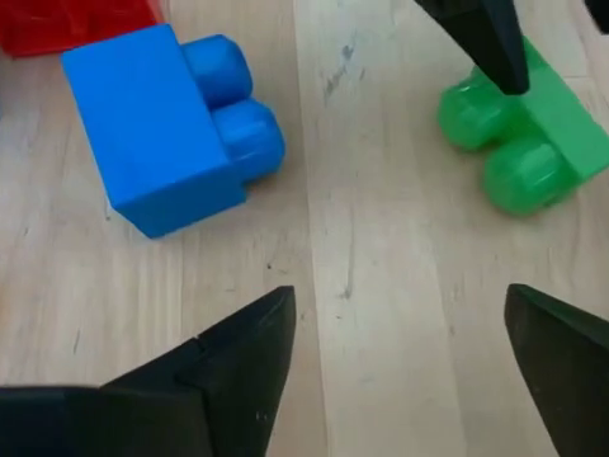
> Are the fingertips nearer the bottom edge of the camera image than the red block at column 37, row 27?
Yes
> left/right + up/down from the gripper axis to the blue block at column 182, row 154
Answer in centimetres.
Left 6.8 centimetres and up 3.2 centimetres
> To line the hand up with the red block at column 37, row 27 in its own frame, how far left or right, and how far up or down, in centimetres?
Left 14.1 centimetres and up 7.5 centimetres
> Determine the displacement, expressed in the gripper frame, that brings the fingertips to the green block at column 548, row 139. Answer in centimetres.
Right 5.8 centimetres, up 3.4 centimetres and forward 5.4 centimetres
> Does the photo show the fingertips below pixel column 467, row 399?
No
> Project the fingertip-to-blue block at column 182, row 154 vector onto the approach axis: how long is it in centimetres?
About 3.6 centimetres
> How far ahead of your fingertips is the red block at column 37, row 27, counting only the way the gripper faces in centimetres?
About 8.6 centimetres
